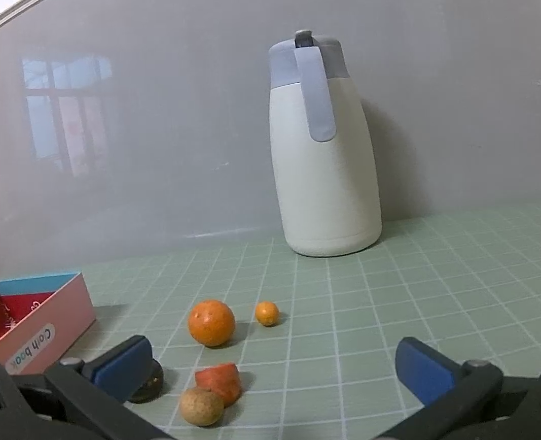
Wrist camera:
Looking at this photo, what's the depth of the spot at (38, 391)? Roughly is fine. 3 inches
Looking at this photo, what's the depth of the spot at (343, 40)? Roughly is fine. 20 inches
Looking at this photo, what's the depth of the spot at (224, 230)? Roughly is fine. 24 inches
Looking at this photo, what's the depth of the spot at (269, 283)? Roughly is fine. 16 inches
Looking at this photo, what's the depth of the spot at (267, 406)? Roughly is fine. 9 inches
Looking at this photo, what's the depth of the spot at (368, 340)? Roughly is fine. 11 inches
